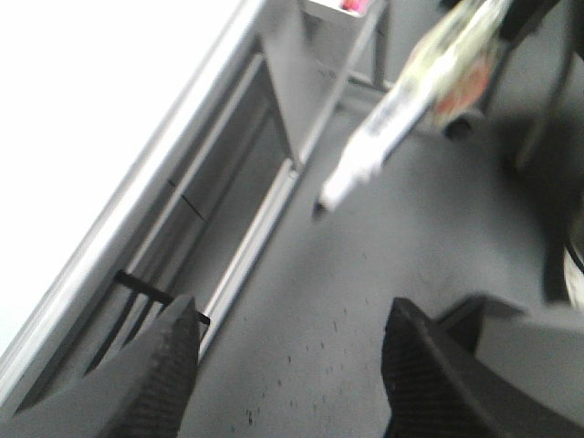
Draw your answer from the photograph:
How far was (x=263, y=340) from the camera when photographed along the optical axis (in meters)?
1.06

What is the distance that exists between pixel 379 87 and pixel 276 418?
86.9 centimetres

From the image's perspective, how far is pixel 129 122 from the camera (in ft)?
1.13

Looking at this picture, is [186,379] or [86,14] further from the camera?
[86,14]

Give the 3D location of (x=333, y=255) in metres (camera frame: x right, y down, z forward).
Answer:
(0.103, 0.138, 1.125)

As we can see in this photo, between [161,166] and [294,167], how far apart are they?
1.412 feet

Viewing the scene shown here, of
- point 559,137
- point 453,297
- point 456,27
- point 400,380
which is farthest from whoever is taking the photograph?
point 559,137

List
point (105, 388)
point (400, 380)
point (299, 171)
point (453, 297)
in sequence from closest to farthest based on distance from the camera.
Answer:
1. point (105, 388)
2. point (400, 380)
3. point (299, 171)
4. point (453, 297)

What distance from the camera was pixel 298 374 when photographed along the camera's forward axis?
1026 millimetres

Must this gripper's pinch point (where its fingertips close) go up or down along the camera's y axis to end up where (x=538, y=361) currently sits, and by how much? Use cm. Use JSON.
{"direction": "down", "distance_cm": 20.1}

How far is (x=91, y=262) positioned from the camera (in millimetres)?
332

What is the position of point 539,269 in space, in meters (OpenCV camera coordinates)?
(0.564, 0.157, 1.037)

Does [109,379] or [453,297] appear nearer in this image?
[109,379]

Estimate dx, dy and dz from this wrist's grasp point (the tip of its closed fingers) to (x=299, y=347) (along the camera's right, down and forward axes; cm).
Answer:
(1.7, 30.8, 93.3)

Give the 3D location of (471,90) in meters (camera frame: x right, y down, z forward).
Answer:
(0.057, -0.035, 0.144)

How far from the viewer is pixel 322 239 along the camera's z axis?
1.15 metres

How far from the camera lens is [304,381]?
101.9 cm

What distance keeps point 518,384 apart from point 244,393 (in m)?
0.59

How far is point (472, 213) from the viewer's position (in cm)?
111.9

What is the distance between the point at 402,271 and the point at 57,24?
93.8cm

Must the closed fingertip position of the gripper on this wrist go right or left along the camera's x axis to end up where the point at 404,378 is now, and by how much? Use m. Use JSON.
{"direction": "right", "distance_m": 0.025}

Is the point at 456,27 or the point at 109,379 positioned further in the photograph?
the point at 456,27

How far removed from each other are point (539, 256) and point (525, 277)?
0.06m

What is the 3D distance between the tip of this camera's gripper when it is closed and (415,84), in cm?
8.4

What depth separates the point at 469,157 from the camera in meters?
1.18

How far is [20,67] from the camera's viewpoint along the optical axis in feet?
0.95

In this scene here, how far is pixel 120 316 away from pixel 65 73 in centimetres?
24.6
